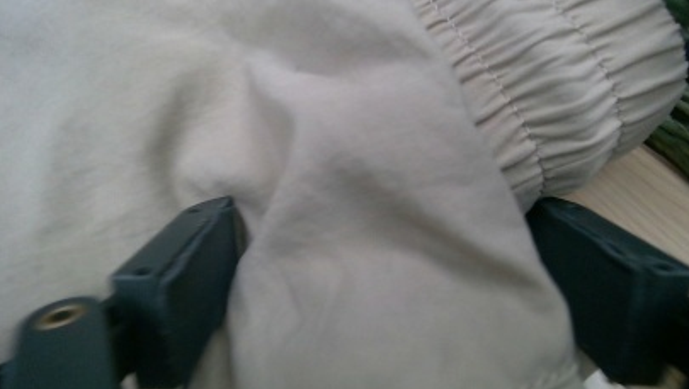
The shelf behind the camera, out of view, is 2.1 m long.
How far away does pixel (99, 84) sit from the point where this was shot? 5.5 inches
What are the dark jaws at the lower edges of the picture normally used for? gripping and holding objects
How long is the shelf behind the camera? The shelf behind the camera is 2.1 m long.
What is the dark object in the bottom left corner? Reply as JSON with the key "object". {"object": "gripper finger"}
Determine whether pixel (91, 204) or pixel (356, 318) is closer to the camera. Pixel (356, 318)
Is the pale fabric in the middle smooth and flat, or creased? creased
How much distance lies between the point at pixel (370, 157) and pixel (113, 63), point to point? 4.8 inches
